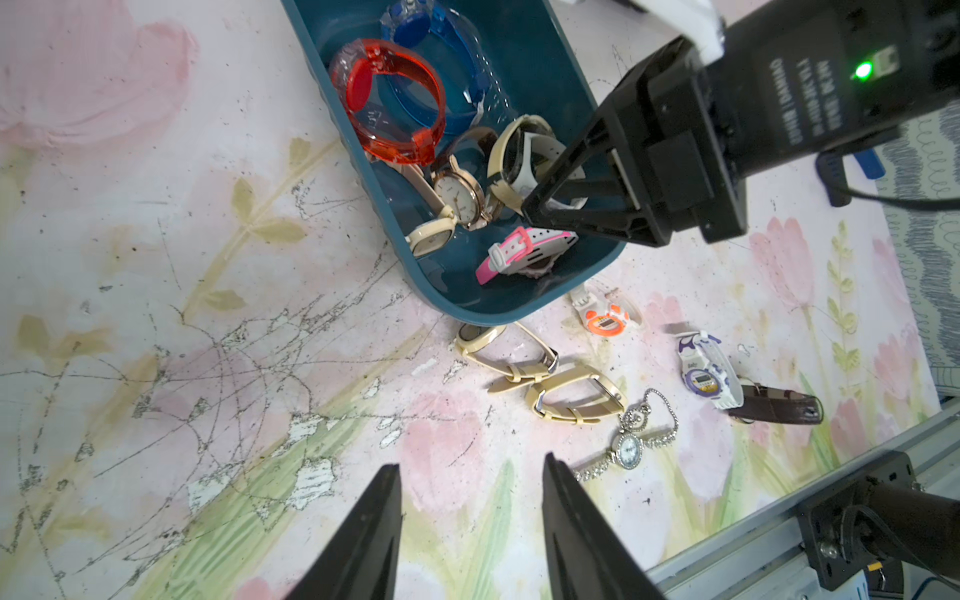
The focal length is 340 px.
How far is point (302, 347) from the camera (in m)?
0.206
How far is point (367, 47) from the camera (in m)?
0.207
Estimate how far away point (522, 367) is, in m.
0.248
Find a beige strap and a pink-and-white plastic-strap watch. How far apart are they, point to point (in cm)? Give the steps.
Beige strap: at (578, 415), depth ≈ 24.6 cm
Pink-and-white plastic-strap watch: at (535, 244), depth ≈ 22.5 cm
Difference across the image ≈ 12.0 cm
Depth difference = 24.6 − 22.5 = 2.1 cm
Straight-line distance = √(difference across the image² + depth difference²) = √(12.0² + 2.1²) = 12.2 cm
